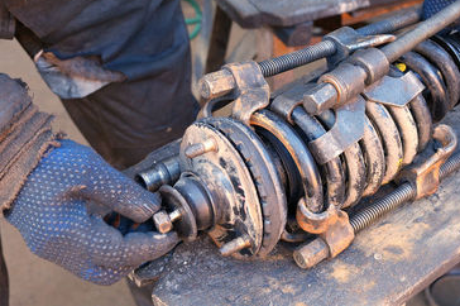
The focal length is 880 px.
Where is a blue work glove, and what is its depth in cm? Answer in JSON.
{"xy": [73, 220], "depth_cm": 83.9}
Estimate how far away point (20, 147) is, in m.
0.85
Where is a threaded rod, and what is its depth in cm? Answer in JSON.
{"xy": [447, 167], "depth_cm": 98.9}
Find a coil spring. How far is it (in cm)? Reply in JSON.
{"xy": [387, 128], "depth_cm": 91.5}
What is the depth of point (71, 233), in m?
0.83
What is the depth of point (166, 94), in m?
1.31
